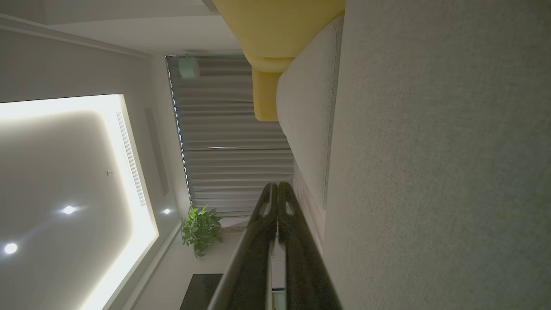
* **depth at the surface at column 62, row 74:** 73.2 inches
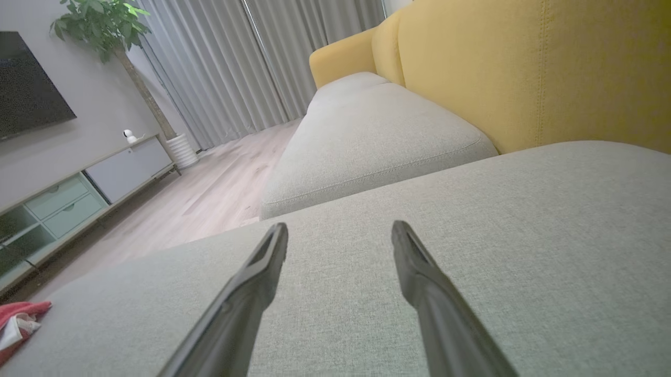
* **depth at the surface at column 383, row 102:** 36.1 inches
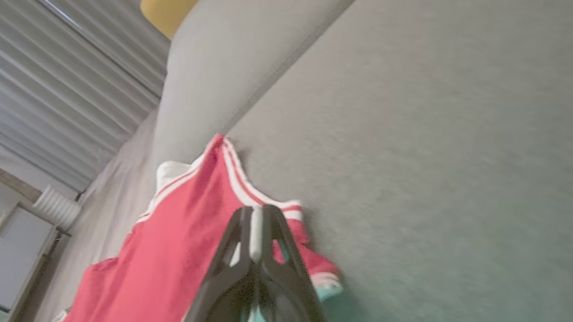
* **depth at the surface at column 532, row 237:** 5.5 inches
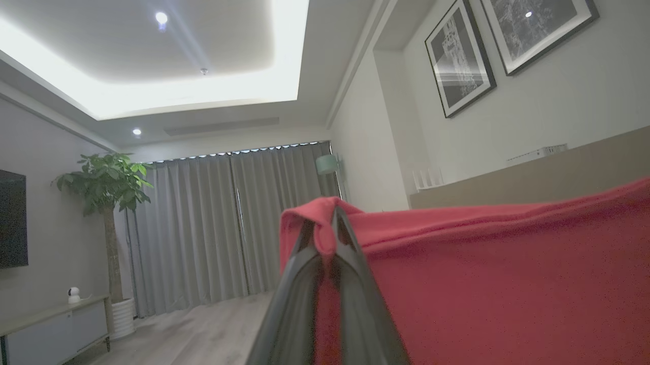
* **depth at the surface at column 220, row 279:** 131.1 inches
